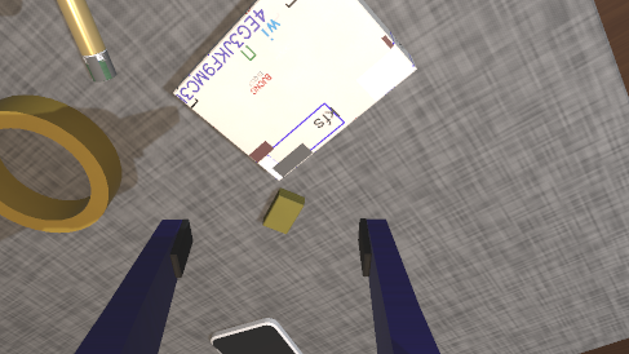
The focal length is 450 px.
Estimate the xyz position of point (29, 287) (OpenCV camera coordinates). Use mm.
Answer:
(-259, 100, 406)

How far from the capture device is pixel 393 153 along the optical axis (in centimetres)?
31.3

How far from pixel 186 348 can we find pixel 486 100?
1.195 ft

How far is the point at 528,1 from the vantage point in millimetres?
254

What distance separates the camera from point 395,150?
1.024 ft

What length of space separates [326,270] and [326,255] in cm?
1.8

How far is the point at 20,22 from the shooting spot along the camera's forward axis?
0.885ft

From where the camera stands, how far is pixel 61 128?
283mm

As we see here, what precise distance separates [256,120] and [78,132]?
0.118 metres

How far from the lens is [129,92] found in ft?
0.962

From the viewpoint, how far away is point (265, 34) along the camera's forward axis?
247 millimetres

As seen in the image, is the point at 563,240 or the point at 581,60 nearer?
the point at 581,60

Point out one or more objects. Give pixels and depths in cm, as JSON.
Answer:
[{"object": "box", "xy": [296, 66], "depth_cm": 25.7}, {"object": "battery", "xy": [87, 35], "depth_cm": 25.9}, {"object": "block", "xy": [283, 211], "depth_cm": 33.2}]

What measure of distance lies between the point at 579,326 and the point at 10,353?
56.5 centimetres

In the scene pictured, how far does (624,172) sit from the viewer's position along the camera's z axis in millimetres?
316

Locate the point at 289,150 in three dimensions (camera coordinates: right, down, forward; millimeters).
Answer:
(-16, -17, 289)

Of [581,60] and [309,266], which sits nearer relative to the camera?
[581,60]
